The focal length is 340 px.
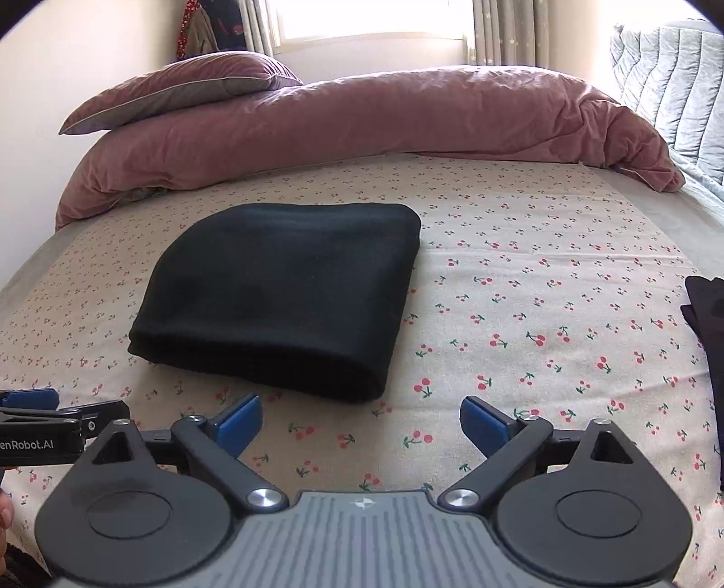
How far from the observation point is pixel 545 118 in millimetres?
556

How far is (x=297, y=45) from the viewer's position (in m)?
1.75

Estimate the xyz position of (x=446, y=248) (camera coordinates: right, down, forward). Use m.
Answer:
(0.086, -0.074, 0.358)

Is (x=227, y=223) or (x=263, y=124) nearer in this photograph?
(x=227, y=223)

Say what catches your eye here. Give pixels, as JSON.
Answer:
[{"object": "grey quilted cover", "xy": [669, 91]}]

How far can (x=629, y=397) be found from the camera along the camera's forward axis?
0.20 metres

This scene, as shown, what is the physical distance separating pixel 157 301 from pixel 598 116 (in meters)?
0.89

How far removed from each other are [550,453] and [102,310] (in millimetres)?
487

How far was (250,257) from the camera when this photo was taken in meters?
0.28

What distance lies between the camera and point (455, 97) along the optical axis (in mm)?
546

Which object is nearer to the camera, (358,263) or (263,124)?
(358,263)

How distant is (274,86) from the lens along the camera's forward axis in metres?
0.64

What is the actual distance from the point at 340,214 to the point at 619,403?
0.32 m

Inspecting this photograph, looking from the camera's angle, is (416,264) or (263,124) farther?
(263,124)

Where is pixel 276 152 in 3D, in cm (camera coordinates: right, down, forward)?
(-17.8, -31.5, 57.4)

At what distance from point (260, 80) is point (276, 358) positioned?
2.142 ft

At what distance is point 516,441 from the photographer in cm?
7.6

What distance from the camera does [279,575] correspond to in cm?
3.6
